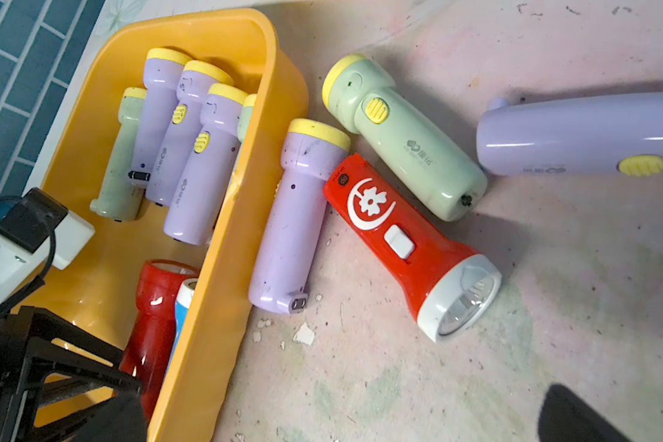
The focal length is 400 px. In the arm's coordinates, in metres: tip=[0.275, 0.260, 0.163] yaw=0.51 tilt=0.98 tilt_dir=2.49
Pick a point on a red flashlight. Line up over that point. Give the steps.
Red flashlight: at (447, 278)
Going straight down, the gripper lands at: (478, 383)
Error right in the picture ≈ 0.002 m
Error up in the picture ≈ 0.045 m
Picture right, in the arm's axes = (cos(yaw), sin(yaw)) = (cos(0.51), sin(0.51)) = (0.873, 0.488)
Picture up, in the arm's axes = (-sin(yaw), cos(yaw)) = (-0.488, 0.873)
Move = error right · picture right + error up · picture up = 0.002 · (0.873, 0.488) + 0.045 · (-0.488, 0.873) = (-0.020, 0.040) m
New position = tip + move = (0.275, 0.260) + (-0.020, 0.040) = (0.255, 0.300) m
Length of the move = √((-0.020)² + 0.040²) = 0.045 m
Lined up before moving (within 0.02 m)? 0.045 ≥ 0.02, so no
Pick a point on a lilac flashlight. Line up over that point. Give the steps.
Lilac flashlight: at (315, 149)
Going straight down, the gripper lands at: (478, 383)
Error right in the picture ≈ -0.077 m
Error up in the picture ≈ 0.130 m
Picture right, in the arm's axes = (cos(yaw), sin(yaw)) = (cos(0.51), sin(0.51)) = (0.873, 0.488)
Picture up, in the arm's axes = (-sin(yaw), cos(yaw)) = (-0.488, 0.873)
Move = error right · picture right + error up · picture up = -0.077 · (0.873, 0.488) + 0.130 · (-0.488, 0.873) = (-0.131, 0.076) m
New position = tip + move = (0.275, 0.260) + (-0.131, 0.076) = (0.144, 0.336) m
Length of the move = √((-0.131)² + 0.076²) = 0.151 m
Lined up before moving (within 0.02 m)? 0.151 ≥ 0.02, so no
